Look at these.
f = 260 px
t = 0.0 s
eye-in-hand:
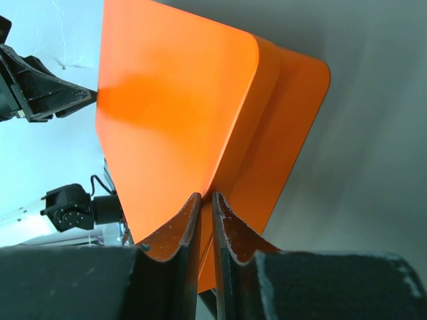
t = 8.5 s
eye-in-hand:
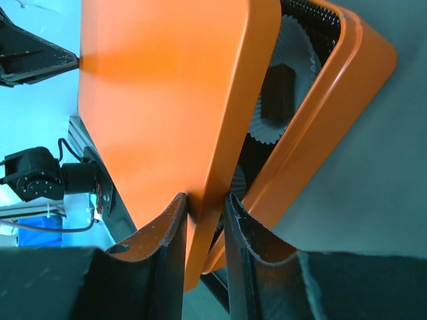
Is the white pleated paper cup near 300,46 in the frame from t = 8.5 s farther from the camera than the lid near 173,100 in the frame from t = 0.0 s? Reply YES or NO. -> NO.
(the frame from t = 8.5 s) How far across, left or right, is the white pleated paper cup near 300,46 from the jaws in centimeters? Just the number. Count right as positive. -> 5
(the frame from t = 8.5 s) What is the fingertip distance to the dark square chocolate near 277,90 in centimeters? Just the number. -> 8
